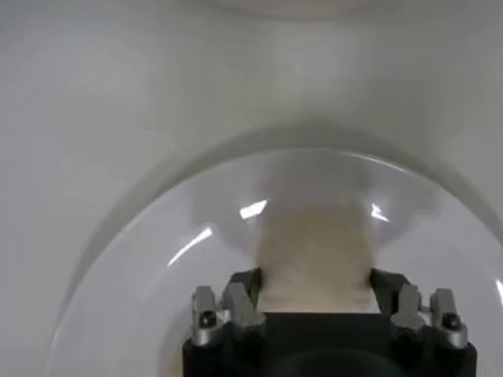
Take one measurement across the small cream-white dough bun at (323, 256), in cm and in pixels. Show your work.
Real size ≈ 7.8 cm
Edge pixels: (256, 256), (372, 256)
Size in pixels = 372 - 256 = 116 px
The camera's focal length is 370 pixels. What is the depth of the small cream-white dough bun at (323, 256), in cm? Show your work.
Distance from the camera = focal length * real size / size in pixels = 370 * 7.8 / 116 = 24.9 cm
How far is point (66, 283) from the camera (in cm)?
23.5
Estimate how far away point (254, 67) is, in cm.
25.4
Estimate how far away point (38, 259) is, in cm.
23.4
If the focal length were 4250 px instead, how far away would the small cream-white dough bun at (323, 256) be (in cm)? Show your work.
Distance from the camera = focal length * real size / size in pixels = 4250 * 7.8 / 116 = 285.8 cm
